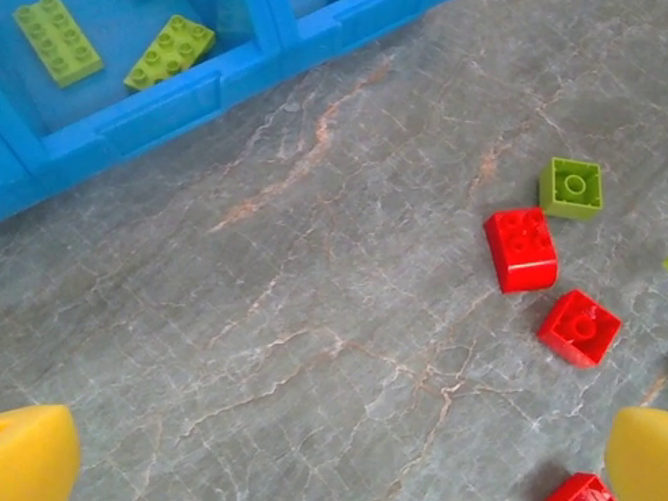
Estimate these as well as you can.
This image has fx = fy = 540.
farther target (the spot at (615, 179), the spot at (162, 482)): The spot at (615, 179)
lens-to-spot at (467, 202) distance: 0.347 m
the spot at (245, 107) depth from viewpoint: 0.355 m
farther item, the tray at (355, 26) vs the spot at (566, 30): The spot at (566, 30)
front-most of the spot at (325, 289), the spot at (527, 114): The spot at (325, 289)
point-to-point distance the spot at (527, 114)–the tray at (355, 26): 0.138 m
